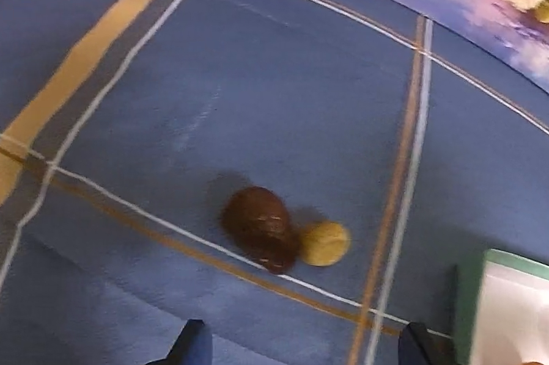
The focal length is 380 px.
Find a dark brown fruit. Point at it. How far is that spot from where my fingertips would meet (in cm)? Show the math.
Where the fingertips would meet: at (300, 324), depth ≈ 13.1 cm
Dark brown fruit: at (256, 218), depth ≈ 17.0 cm
Ahead = object depth − fingertip depth = 17.0 − 13.1 = 3.9 cm
Right of the fingertips ≈ -2.0 cm
Down from the fingertips ≈ -3.9 cm
Distance = √(ahead² + right² + down²) = √(3.9² + (-2.0)² + (-3.9)²) = 5.9 cm
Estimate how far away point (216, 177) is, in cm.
19.9
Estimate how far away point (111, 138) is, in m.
0.189
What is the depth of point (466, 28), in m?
0.312
